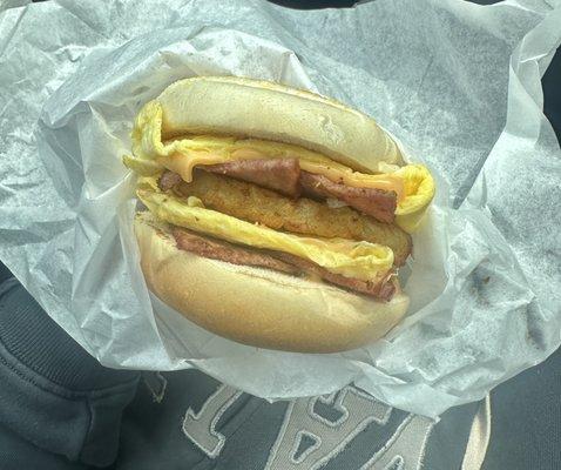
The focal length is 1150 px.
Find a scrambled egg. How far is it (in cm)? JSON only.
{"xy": [252, 148], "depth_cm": 41.7}
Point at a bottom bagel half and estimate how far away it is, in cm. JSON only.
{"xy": [259, 299], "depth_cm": 41.2}
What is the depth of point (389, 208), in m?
0.41
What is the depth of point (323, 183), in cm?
41.0
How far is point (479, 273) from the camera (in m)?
0.48
